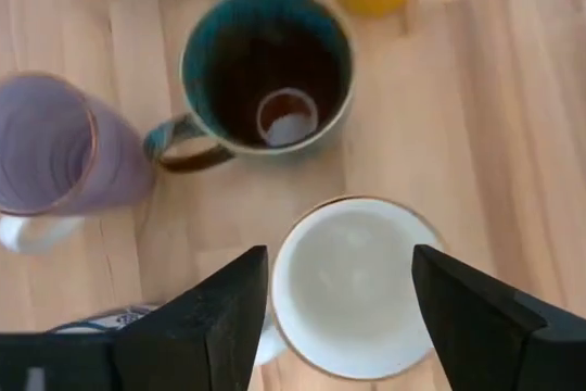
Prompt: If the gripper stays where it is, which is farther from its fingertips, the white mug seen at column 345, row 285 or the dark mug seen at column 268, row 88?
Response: The dark mug

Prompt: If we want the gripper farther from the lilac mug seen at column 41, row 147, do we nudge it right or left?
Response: Right

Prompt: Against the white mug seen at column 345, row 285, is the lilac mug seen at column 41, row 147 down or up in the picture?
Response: Up

